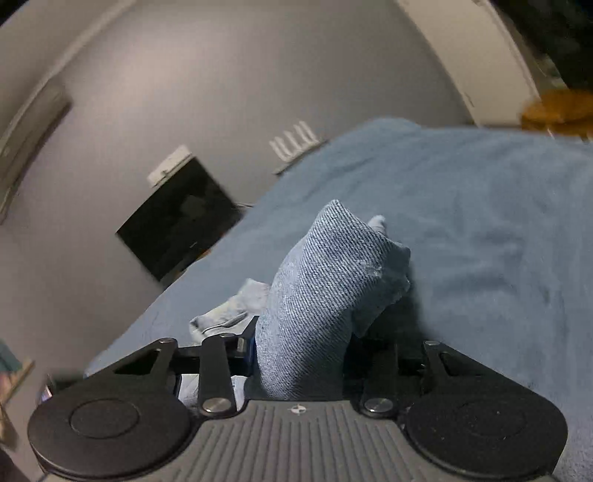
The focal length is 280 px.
<question>camera distance: point (503, 208) less than point (156, 58)? Yes or no?</question>
<answer>yes</answer>
<question>I'm trying to tell which is farther from the camera, point (448, 110) or point (179, 65). Use a full sentence.</question>
<answer>Between point (448, 110) and point (179, 65), the greater distance from the camera belongs to point (448, 110).</answer>
<question>What depth would a depth sensor at the camera report for point (416, 108)? Use a full sentence.</question>
<answer>The camera depth at point (416, 108) is 6 ft.</answer>
<question>depth of point (99, 256)
Use a full sentence.</question>
<answer>In camera coordinates, point (99, 256) has a depth of 6 ft.</answer>
<question>distance point (99, 256) and point (156, 58)
Use a full sentence.</question>
<answer>Point (156, 58) lies at a distance from point (99, 256) of about 5 ft.</answer>
<question>How far is point (416, 108) from point (179, 65)? Use a full sentence.</question>
<answer>Point (416, 108) and point (179, 65) sit about 6 ft from each other.</answer>
